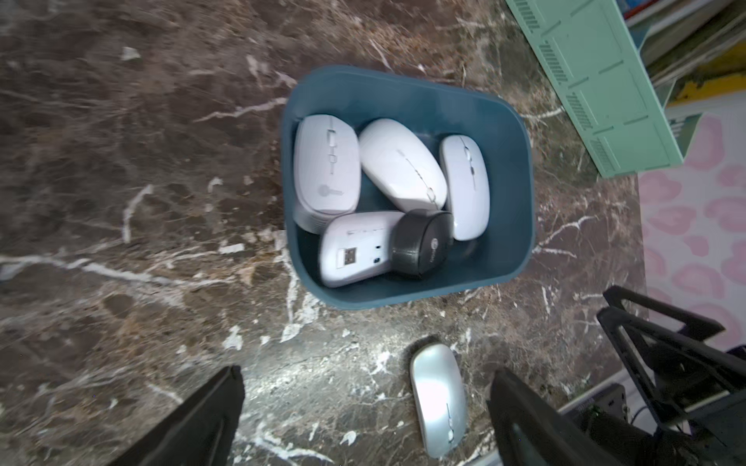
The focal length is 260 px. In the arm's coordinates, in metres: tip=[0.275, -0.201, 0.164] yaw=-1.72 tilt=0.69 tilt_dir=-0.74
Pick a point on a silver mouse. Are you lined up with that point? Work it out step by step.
Silver mouse: at (433, 367)
Where the gripper would land if lowered straight down: (293, 306)
Offset right in the image ≈ 0.140 m
Offset up in the image ≈ -0.066 m
Image right, in the arm's axes = (cos(yaw), sin(yaw)) = (cos(-1.72), sin(-1.72)) = (-0.149, -0.989)
Image up, in the arm's axes = (-sin(yaw), cos(yaw)) = (0.989, -0.149)
Move = offset right × image right + offset up × image up = 0.140 × (-0.149, -0.989) + (-0.066) × (0.989, -0.149) = (-0.086, -0.129) m
Target = tip + move = (0.275, -0.201) + (-0.086, -0.129) = (0.189, -0.330) m
Distance to move = √((-0.086)² + (-0.129)²) = 0.155 m
Lined up (within 0.02 m)? 0.155 ≥ 0.02, so no
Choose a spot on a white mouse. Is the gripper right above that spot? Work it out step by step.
White mouse: at (400, 166)
Where the gripper would land if lowered straight down: (293, 306)
Offset right in the image ≈ 0.088 m
Offset up in the image ≈ 0.120 m
Image right, in the arm's axes = (cos(yaw), sin(yaw)) = (cos(-1.72), sin(-1.72)) = (-0.149, -0.989)
Image up, in the arm's axes = (-sin(yaw), cos(yaw)) = (0.989, -0.149)
Move = offset right × image right + offset up × image up = 0.088 × (-0.149, -0.989) + 0.120 × (0.989, -0.149) = (0.106, -0.105) m
Target = tip + move = (0.275, -0.201) + (0.106, -0.105) = (0.381, -0.306) m
Distance to move = √(0.106² + (-0.105)²) = 0.149 m
Lined up (within 0.02 m)? 0.149 ≥ 0.02, so no
